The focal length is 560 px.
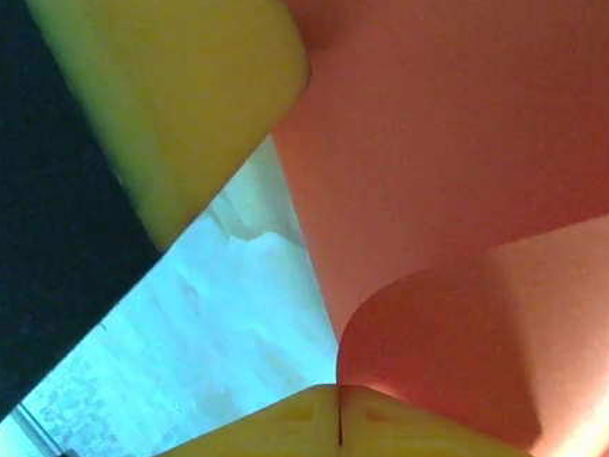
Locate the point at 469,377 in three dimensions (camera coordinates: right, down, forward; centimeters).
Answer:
(2.8, 2.5, 9.3)

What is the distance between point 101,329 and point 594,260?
231mm

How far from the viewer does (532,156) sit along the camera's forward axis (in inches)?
2.87

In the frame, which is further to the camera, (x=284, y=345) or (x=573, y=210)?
(x=284, y=345)

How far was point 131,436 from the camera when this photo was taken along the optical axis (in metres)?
0.30

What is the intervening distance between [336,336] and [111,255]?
68 millimetres

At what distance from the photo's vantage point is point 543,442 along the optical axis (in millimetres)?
86

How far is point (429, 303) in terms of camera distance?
0.313 ft

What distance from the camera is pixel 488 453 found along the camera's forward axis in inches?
2.65

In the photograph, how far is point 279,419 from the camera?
7.9 centimetres

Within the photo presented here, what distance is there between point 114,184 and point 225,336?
0.11m

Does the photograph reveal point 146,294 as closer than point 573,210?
No

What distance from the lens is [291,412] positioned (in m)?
0.08

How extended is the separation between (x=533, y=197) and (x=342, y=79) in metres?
0.04

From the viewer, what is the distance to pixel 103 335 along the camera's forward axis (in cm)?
25.9

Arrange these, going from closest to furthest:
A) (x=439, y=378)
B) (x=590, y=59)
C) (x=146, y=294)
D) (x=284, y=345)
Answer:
(x=590, y=59) < (x=439, y=378) < (x=284, y=345) < (x=146, y=294)

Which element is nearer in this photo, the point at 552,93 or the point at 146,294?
the point at 552,93

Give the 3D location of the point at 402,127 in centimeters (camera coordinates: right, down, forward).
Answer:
(1.6, -1.6, 8.7)

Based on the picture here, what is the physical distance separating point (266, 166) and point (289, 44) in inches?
1.51

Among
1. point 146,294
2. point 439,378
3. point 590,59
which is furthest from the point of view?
point 146,294

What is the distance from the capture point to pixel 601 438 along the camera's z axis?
0.267 feet

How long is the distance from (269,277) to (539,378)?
0.226 ft

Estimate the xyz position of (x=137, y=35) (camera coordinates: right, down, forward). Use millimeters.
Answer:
(-19, -22, 64)
